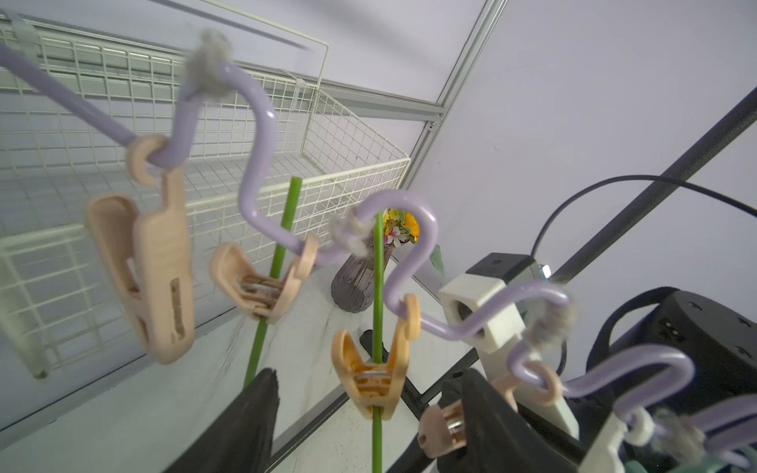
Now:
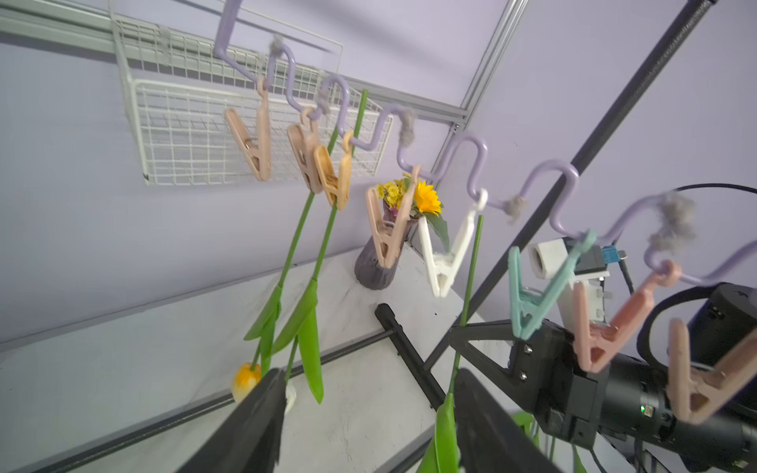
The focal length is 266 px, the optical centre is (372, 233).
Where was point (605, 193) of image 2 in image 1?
[578, 202]
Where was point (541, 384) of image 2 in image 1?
moved
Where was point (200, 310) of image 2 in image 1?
[145, 394]
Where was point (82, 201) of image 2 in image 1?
out of view
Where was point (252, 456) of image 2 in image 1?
on the gripper
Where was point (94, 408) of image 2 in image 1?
out of view
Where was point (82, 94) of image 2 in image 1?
out of view
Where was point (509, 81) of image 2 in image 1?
[489, 79]
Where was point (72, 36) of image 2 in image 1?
out of view
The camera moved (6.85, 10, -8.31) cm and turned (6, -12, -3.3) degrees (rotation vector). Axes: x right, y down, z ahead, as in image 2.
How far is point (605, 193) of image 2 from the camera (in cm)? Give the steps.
Same point in image 1: (578, 202)
Lens distortion: small
Corrected for the turn = (578, 202) rotated by (-6, 12, 3.3) degrees = (686, 243)
Shift in x = 686 - 605 = 81 px
Pixels from centre = 686 - 372 = 314 px
Depth = (focal length * move right - pixels from centre * move ahead) / shift = (266 * 6.85 - 314 * (-8.31)) / 81 = (1822.1 - (-2609.34)) / 81 = 4431.44 / 81 = 54.7 cm
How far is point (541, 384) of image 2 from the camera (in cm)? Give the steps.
Same point in image 1: it moved, so can't triangulate
Estimated depth ≈ 21.4 cm
